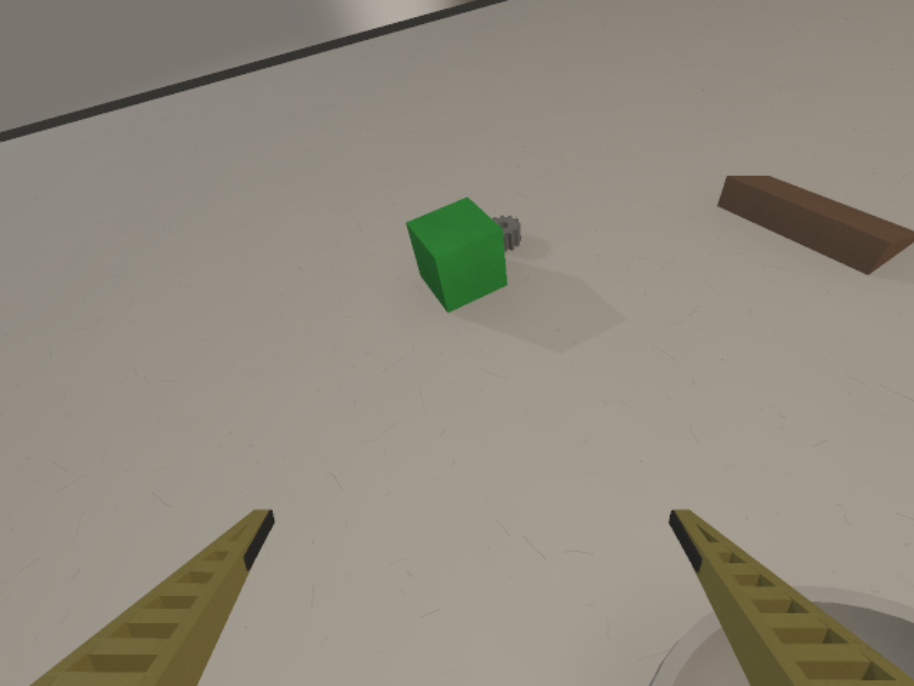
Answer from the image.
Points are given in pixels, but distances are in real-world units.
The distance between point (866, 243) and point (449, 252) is 0.22 m.
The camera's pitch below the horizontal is 48 deg.
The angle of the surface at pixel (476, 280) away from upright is 0 deg.
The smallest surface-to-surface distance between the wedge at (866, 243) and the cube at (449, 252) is 0.15 m.
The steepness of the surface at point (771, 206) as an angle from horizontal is 90 deg.
